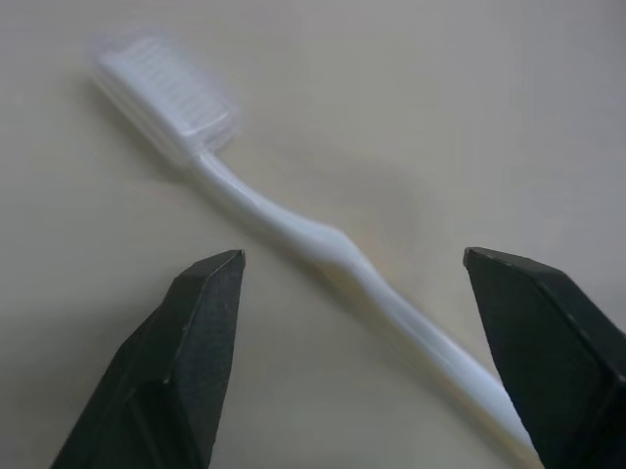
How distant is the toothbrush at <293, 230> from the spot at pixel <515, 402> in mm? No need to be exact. 68 mm
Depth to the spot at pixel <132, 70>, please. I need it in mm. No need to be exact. 107 mm
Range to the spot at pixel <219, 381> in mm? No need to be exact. 75 mm
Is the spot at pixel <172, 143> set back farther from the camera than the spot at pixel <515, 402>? yes
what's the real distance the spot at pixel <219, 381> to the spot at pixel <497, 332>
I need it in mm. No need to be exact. 60 mm
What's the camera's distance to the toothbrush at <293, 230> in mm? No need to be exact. 112 mm
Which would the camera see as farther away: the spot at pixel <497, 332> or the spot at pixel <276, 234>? the spot at pixel <276, 234>
